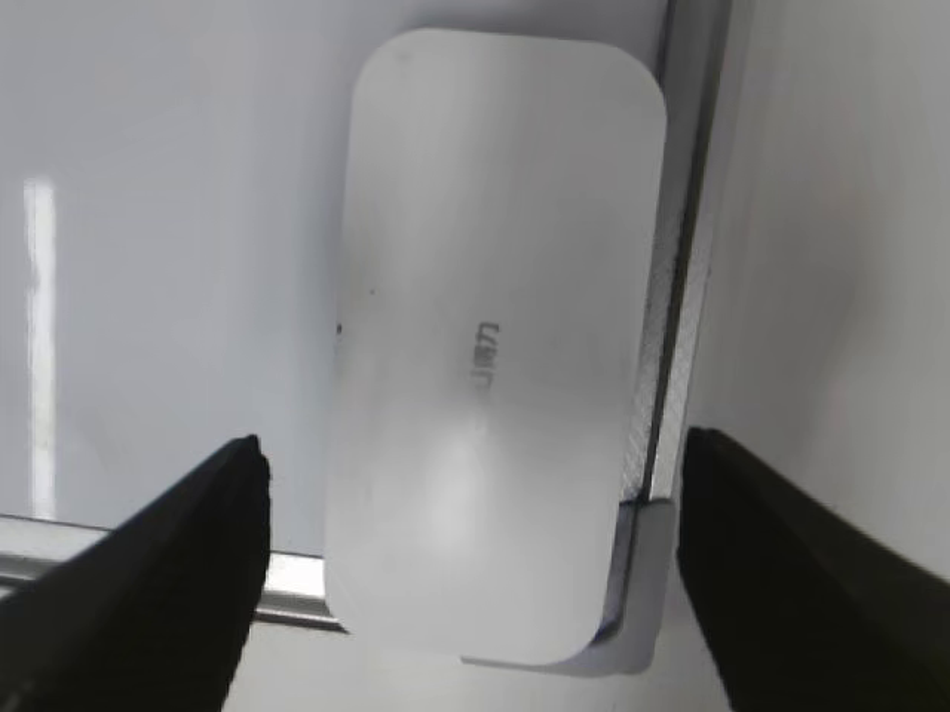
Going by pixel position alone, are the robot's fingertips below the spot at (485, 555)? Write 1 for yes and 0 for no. 0.
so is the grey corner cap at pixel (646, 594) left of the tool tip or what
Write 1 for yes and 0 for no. 0
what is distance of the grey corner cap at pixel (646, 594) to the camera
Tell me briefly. It's roughly 18 cm from the lens.
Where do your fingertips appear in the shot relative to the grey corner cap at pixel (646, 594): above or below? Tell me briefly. In the shot, the fingertips are above the grey corner cap at pixel (646, 594).
